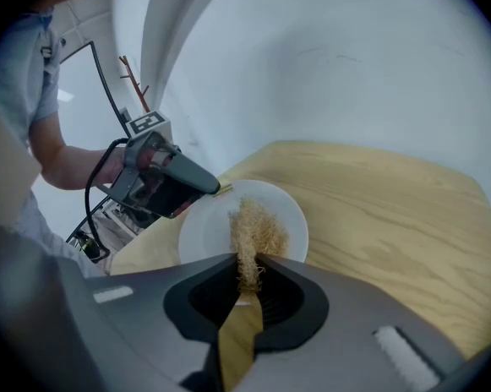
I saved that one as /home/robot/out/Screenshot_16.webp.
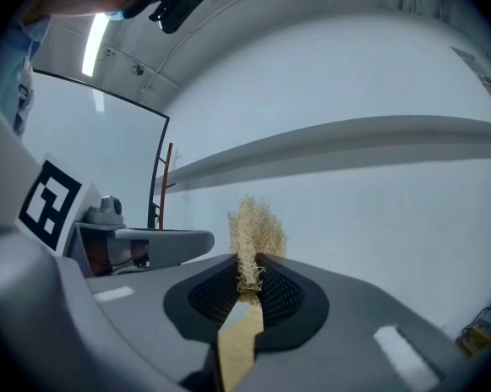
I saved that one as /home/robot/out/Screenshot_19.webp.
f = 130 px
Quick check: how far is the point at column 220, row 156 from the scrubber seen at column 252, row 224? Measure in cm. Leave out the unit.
73.8
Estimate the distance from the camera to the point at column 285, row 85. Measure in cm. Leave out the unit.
54.8
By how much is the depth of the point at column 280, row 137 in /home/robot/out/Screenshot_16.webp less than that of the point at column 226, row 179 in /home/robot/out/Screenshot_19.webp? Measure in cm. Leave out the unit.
47.2
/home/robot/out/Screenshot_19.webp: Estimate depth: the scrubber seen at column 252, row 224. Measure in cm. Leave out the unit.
12.0
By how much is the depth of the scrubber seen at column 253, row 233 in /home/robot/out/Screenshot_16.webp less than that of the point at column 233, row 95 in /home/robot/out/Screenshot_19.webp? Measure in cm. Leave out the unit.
66.0
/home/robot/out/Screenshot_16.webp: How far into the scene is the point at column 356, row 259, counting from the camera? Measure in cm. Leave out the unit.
9.9
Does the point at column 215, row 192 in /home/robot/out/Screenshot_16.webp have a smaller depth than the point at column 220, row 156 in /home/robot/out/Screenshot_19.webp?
Yes.
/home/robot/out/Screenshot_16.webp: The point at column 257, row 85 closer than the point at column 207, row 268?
No.
